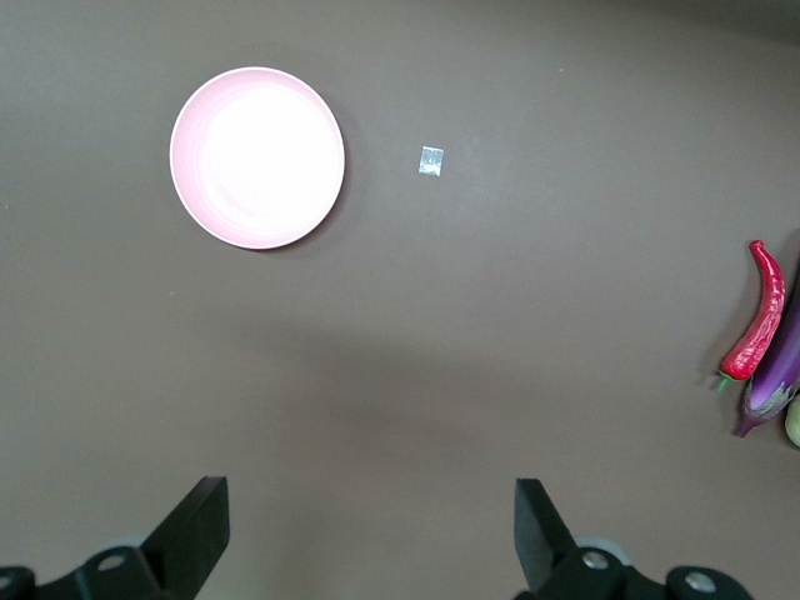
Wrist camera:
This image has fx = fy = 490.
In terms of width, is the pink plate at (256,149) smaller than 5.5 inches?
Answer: no
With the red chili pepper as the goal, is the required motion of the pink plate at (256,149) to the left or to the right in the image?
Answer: right
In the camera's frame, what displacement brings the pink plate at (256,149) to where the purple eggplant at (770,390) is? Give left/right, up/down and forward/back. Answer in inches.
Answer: 22.9 right / 10.8 down / 0.7 back
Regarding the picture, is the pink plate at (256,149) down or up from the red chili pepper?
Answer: up
